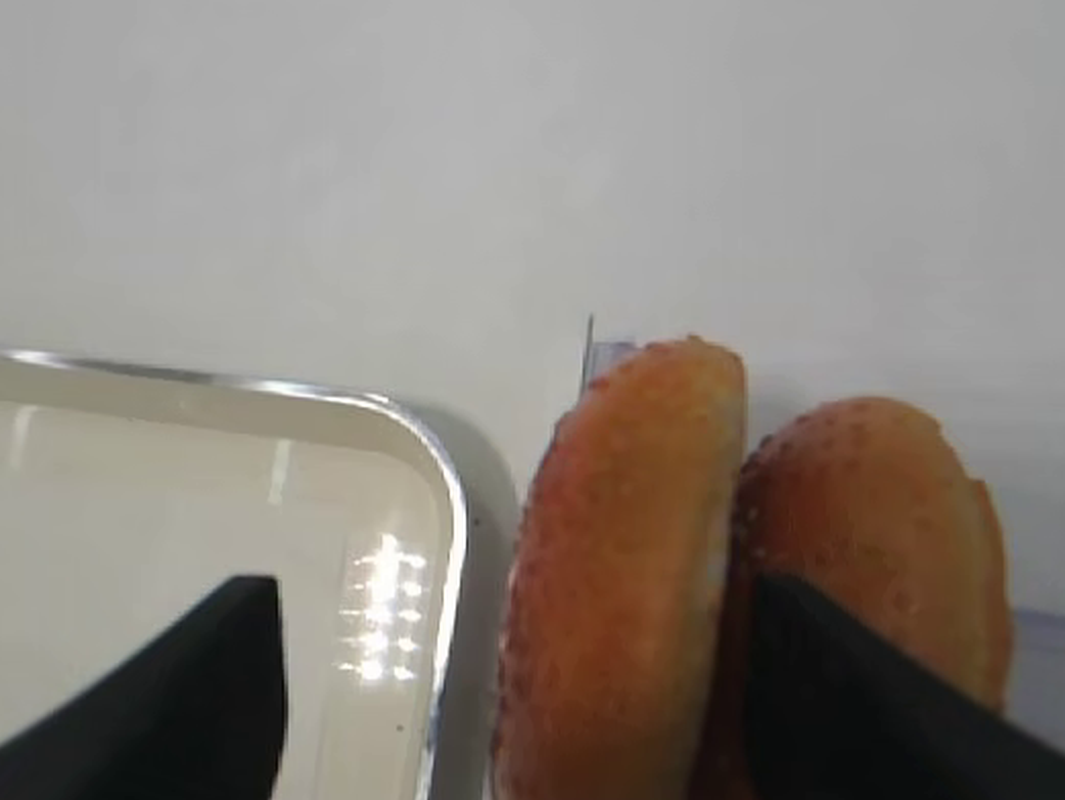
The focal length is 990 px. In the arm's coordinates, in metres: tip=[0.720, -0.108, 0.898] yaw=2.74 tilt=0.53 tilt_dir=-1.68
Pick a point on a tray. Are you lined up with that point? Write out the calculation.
Tray: at (221, 610)
Going straight down, the gripper lands at: (518, 636)
Gap right in the image: about -0.028 m
Gap up in the image: about 0.004 m
Image right, in the arm's axes = (cos(yaw), sin(yaw)) = (cos(2.74), sin(2.74)) = (-0.920, 0.391)
Image up, in the arm's axes = (-sin(yaw), cos(yaw)) = (-0.391, -0.920)
Move = gap right * image right + gap up * image up = -0.028 * (-0.920, 0.391) + 0.004 * (-0.391, -0.920) = (0.024, -0.015) m
New position = tip + move = (0.720, -0.108) + (0.024, -0.015) = (0.744, -0.123) m
Length of the move = sqrt(0.024^2 + (-0.015)^2) = 0.028 m
Lined up (within 0.02 m)? 0.028 >= 0.02, so no
